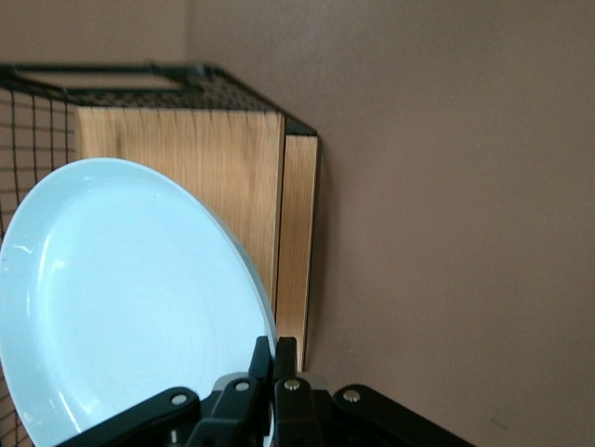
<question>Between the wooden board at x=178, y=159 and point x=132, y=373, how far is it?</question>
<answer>134 millimeters</answer>
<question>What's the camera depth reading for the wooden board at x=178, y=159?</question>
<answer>242 millimeters</answer>
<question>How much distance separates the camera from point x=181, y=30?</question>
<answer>390 millimeters</answer>
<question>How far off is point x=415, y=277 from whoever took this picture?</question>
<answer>380 millimeters</answer>
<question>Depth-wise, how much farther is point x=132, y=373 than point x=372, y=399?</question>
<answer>91 millimeters</answer>
